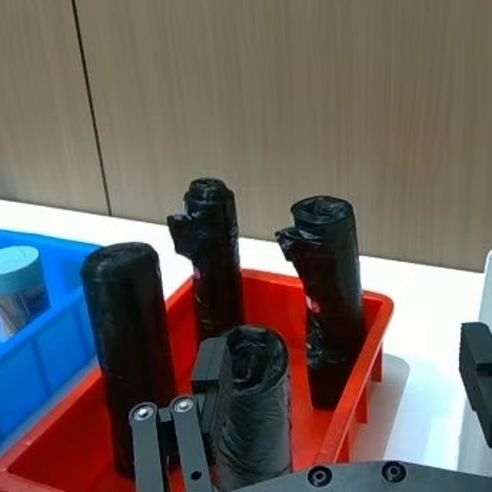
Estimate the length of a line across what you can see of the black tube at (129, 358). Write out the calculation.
Real span ≈ 4.3 cm
Endpoints: (99, 363), (171, 353)
Span in the image = √((171 − 99)² + (363 − 353)²) = 73 px
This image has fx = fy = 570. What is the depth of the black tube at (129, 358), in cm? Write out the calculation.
Depth = focal length × real span / span in the image = 570 × 4.3 / 73 = 33.6 cm
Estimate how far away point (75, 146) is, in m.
0.739
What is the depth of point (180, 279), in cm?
62.5
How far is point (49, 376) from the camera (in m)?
0.440
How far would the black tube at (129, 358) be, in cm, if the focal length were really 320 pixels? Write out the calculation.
Depth = focal length × real span / span in the image = 320 × 4.3 / 73 = 18.8 cm
